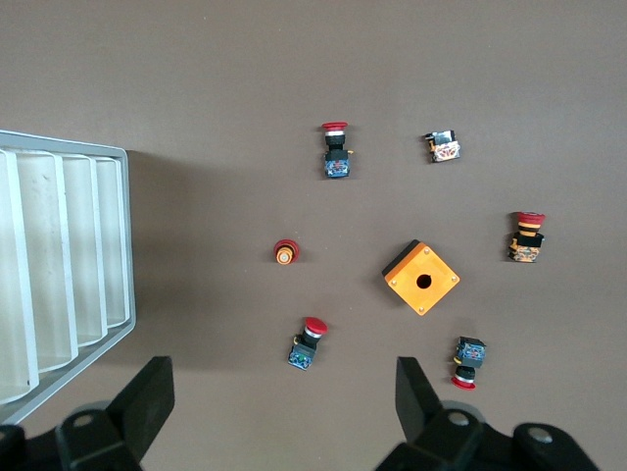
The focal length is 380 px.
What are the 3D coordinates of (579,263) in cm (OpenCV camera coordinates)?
(42.0, 3.7, 60.0)

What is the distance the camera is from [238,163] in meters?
0.58

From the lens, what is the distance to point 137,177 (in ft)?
1.92

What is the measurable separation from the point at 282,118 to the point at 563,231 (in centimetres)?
47.1

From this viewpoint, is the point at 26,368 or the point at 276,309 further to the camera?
the point at 276,309

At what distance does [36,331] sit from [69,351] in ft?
0.17

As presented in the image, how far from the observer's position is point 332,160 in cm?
55.0

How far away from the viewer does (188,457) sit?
66.5cm

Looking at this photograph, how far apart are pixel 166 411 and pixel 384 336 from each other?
1.695 ft

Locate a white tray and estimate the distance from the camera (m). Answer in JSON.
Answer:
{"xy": [125, 244], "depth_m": 0.583}

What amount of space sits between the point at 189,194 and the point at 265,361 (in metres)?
0.30

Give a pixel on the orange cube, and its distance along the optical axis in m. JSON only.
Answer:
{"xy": [422, 278], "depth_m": 0.549}

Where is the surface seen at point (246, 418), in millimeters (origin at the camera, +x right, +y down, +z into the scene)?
(-120, 307, 651)

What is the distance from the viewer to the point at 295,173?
1.905 feet

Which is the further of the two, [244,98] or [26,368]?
[244,98]

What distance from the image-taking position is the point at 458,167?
577 millimetres

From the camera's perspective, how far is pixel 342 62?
1.815 feet

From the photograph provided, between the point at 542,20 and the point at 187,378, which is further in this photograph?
the point at 187,378

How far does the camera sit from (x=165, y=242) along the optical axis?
1.973ft
